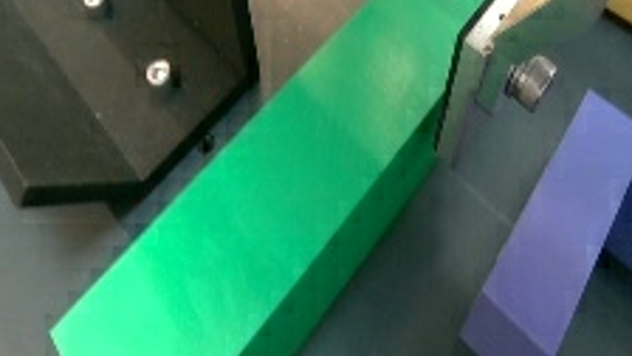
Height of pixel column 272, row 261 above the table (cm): 4
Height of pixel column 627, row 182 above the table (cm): 3
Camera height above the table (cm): 14
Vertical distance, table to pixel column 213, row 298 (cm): 4
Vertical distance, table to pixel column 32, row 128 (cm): 3
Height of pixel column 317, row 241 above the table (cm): 4
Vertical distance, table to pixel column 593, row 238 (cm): 3
